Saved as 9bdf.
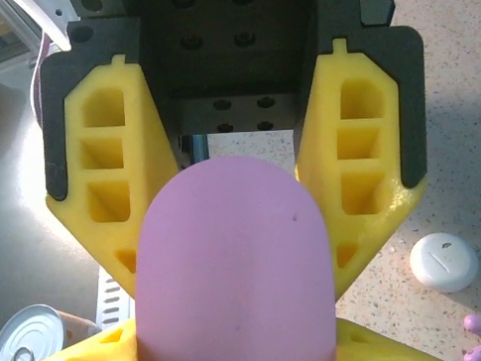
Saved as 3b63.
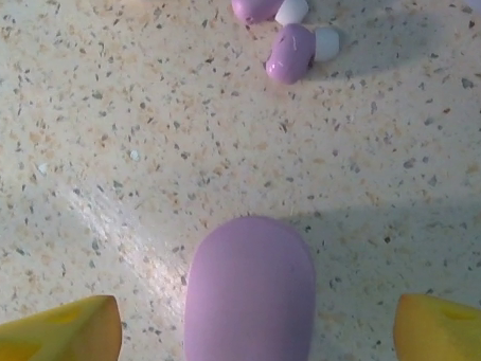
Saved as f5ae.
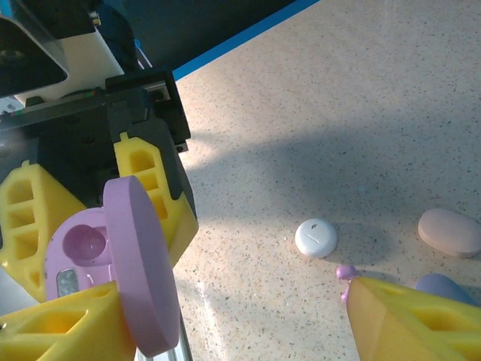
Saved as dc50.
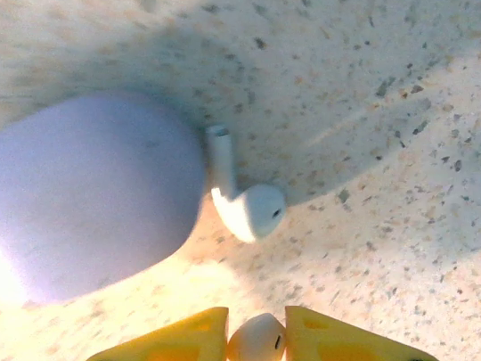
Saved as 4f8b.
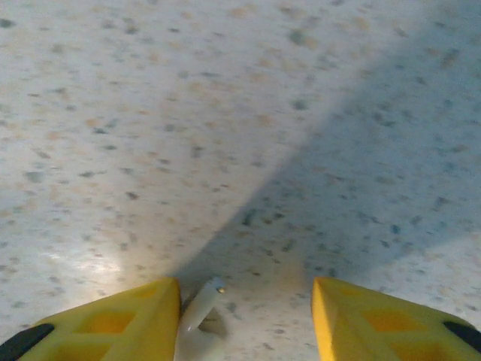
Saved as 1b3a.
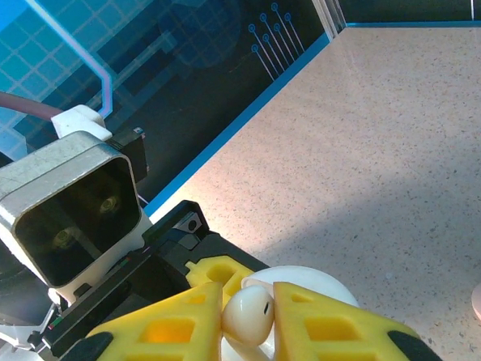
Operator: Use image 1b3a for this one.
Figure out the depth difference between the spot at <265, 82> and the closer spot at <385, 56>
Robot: About 0.190 m
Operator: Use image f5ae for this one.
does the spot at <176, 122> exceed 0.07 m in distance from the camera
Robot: Yes
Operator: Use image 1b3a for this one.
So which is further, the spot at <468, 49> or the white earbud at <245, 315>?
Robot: The spot at <468, 49>
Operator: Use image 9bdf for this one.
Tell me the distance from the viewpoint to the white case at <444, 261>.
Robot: About 0.306 m
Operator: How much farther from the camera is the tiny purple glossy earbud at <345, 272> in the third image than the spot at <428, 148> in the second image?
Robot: 0.182 m
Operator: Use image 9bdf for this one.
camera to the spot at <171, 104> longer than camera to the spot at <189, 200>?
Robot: Yes
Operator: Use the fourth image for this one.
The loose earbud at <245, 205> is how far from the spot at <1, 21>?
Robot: About 0.072 m
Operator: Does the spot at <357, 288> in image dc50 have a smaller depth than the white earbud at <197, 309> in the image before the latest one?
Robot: No
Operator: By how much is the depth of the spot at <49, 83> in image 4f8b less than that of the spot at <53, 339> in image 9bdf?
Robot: 0.245 m
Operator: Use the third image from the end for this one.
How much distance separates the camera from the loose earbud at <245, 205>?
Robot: About 0.091 m
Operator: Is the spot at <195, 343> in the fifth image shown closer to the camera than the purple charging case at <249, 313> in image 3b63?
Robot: Yes
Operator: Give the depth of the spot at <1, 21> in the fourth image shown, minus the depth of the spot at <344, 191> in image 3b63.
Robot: -0.065 m
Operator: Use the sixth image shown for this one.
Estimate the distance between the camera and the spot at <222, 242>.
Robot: About 0.147 m
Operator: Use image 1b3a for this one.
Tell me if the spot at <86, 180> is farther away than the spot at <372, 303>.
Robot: No
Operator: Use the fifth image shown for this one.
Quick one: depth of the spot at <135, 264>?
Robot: About 0.091 m
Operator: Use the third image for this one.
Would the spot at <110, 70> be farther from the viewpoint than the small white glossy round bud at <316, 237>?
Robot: No
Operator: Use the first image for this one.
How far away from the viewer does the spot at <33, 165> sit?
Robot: About 0.548 m
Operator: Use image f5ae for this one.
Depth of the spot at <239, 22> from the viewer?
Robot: About 0.701 m
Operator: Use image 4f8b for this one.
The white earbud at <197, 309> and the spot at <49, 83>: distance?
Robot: About 0.078 m
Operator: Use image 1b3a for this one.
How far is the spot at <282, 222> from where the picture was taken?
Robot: About 0.478 m
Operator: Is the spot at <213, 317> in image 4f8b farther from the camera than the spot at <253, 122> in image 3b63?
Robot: No
